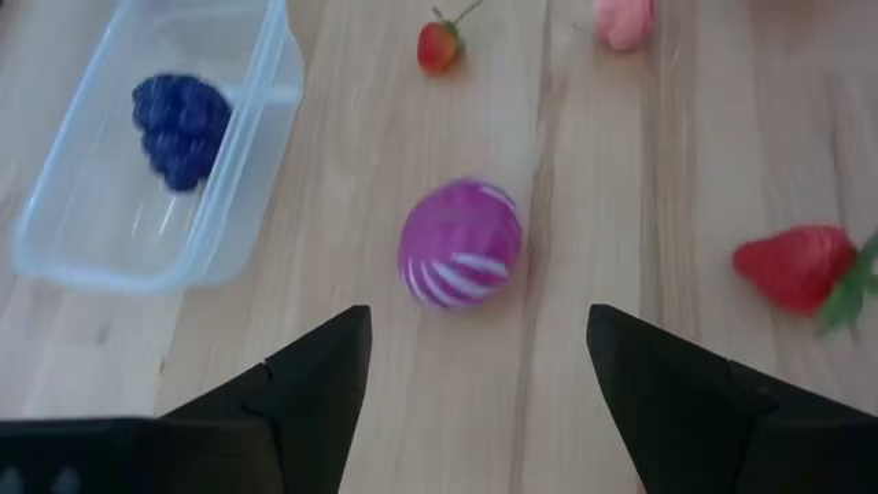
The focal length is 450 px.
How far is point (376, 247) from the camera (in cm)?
22.3
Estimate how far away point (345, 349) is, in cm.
8.5
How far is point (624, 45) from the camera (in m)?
0.209
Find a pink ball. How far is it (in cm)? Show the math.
Position in the image: (635, 22)
Edge pixels: (596, 25), (652, 25)
Apparent span = 652 − 596 = 56 px
Real span ≈ 2.5 cm
Depth = focal length × real span / apparent span = 450 × 2.5 / 56 = 20.1 cm
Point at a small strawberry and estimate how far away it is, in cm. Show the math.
Position in the image: (805, 266)
Edge pixels: (805, 227), (805, 314)
Apparent span = 314 − 227 = 87 px
Real span ≈ 3.0 cm
Depth = focal length × real span / apparent span = 450 × 3.0 / 87 = 15.5 cm
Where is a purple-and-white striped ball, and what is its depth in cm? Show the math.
Position in the image: (458, 251)
Edge pixels: (447, 308), (473, 180)
Apparent span = √((473 − 447)² + (308 − 180)²) = 131 px
Real span ≈ 5.0 cm
Depth = focal length × real span / apparent span = 450 × 5.0 / 131 = 17.2 cm
